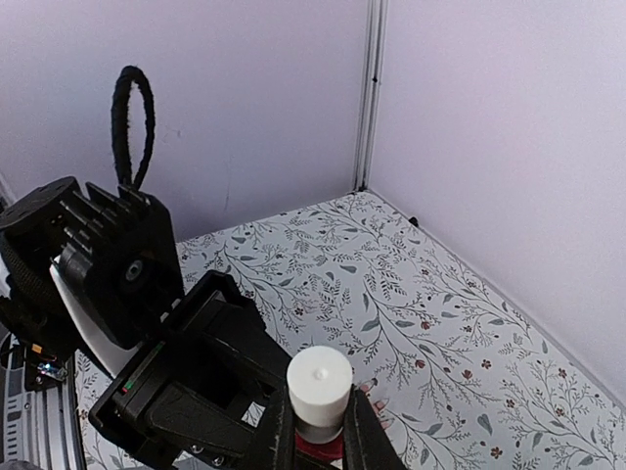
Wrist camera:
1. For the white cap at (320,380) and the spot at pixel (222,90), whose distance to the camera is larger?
The spot at pixel (222,90)
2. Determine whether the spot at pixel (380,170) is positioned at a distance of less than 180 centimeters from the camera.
Yes
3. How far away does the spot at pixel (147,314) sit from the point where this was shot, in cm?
9.8 centimeters
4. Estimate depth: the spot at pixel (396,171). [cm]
76.1 centimeters
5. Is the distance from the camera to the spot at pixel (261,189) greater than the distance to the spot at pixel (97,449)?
Yes
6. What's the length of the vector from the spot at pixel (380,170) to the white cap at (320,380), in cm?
77.8 centimeters
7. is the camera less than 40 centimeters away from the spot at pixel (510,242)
No
